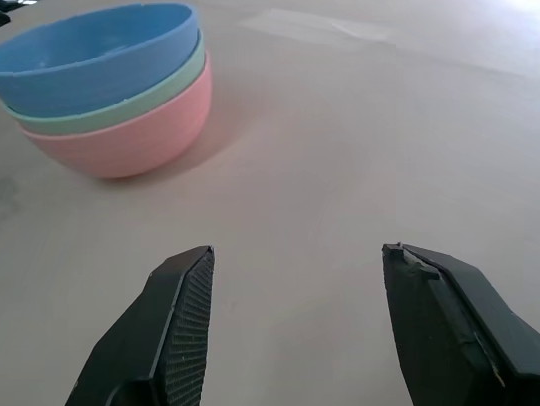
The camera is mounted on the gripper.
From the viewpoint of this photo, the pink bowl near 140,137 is 23.7 cm away.
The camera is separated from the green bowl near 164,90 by 23.1 cm.
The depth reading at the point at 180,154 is 28.9 cm.
